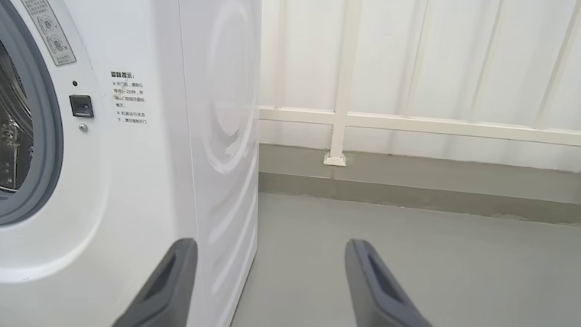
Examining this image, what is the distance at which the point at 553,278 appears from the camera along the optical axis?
2.954ft

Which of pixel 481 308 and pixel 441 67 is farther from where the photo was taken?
pixel 441 67

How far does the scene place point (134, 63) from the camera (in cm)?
31.2

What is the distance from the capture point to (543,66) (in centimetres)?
111.8

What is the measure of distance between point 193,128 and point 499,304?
2.474 feet

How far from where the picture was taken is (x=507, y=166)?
1.348 meters

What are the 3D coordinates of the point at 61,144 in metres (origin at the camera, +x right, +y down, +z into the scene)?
(-0.240, -0.020, 0.378)

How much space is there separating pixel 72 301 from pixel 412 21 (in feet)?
3.549

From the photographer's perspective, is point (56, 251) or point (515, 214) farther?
point (515, 214)

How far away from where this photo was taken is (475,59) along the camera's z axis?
1139 mm

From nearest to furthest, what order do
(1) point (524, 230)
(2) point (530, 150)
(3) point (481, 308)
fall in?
(3) point (481, 308) → (1) point (524, 230) → (2) point (530, 150)

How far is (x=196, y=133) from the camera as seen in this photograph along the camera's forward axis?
15.98 inches

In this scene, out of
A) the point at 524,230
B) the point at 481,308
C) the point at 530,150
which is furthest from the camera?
the point at 530,150

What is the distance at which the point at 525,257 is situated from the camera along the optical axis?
3.215 feet

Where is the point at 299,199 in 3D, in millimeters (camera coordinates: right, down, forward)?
(23, 111, 1178)

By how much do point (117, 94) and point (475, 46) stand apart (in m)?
1.077

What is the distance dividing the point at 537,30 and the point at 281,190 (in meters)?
0.832

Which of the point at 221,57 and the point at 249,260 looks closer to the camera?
the point at 221,57

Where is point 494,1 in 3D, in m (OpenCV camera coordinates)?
(0.543, -0.433, 1.077)

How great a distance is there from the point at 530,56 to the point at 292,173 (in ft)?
2.420

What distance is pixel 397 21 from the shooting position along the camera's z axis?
3.705ft

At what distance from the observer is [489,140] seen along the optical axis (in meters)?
1.322

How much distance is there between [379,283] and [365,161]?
1.266m
